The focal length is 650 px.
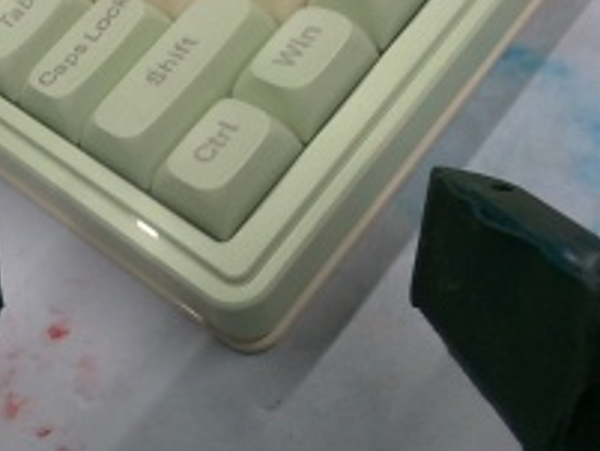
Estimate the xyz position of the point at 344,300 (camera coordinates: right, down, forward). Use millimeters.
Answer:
(8, 14, 127)

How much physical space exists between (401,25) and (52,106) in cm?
6.7

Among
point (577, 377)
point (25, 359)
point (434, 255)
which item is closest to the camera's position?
point (577, 377)

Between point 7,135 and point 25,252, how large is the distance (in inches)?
1.13

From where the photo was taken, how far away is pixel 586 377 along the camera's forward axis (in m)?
0.081

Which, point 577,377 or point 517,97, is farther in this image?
point 517,97

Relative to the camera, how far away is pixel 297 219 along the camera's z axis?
0.113 metres

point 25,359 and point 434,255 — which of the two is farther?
point 25,359

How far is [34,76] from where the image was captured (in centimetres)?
12.1

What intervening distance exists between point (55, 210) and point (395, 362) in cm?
7.8

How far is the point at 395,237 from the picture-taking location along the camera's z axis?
5.17 inches

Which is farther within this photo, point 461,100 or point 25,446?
point 461,100

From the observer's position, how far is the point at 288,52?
11.8 cm

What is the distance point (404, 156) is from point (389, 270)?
0.022 metres

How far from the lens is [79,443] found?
0.118 meters

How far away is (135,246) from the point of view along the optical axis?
4.46 inches

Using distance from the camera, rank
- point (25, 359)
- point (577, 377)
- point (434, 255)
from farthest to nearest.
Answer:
point (25, 359) → point (434, 255) → point (577, 377)

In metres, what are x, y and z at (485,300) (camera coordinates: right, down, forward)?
(0.025, 0.010, 0.095)

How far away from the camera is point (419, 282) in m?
0.112

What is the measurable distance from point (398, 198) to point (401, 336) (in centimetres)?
2.8

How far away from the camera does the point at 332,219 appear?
0.380ft

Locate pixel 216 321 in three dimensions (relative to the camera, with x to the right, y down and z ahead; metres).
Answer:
(-0.015, 0.017, 0.115)
